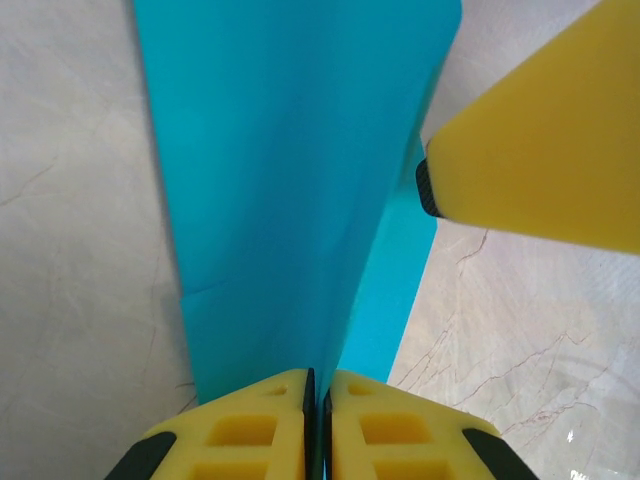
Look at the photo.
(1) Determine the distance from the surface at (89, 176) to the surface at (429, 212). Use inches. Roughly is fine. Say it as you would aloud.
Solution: Three inches.
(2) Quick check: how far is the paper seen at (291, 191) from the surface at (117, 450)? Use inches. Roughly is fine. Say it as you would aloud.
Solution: Three inches.
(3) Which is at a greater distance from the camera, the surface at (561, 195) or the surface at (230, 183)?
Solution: The surface at (230, 183).
